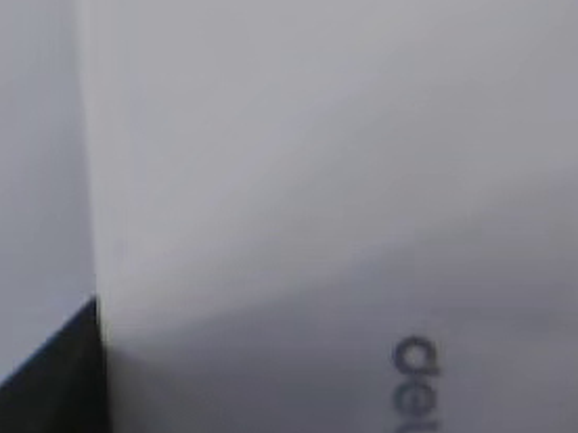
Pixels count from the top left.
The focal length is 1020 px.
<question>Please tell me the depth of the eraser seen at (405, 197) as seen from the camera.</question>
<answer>About 98 millimetres</answer>
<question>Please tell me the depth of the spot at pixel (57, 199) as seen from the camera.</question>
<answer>About 149 millimetres</answer>
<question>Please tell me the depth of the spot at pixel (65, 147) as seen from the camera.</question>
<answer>About 146 millimetres</answer>
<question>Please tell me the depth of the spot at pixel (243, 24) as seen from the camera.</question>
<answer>About 95 millimetres</answer>
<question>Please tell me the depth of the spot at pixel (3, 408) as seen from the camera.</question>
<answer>About 95 millimetres</answer>
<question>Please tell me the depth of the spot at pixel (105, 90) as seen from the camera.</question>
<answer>About 98 millimetres</answer>
